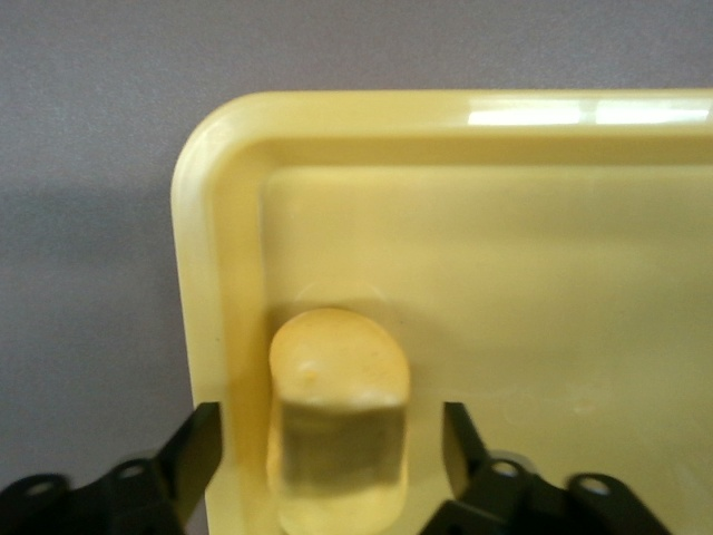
The actual distance between point 191,249 and point 145,514 is close to 102 mm.
The actual distance between point 565,178 and point 467,468 is close to 124 mm.
The actual distance between point 146,412 and point 136,410 is close to 5 mm.
By my estimate, point 146,412 is 205 mm from the camera.
Between point 467,468 and point 191,249, the more distant from the lens is point 191,249.
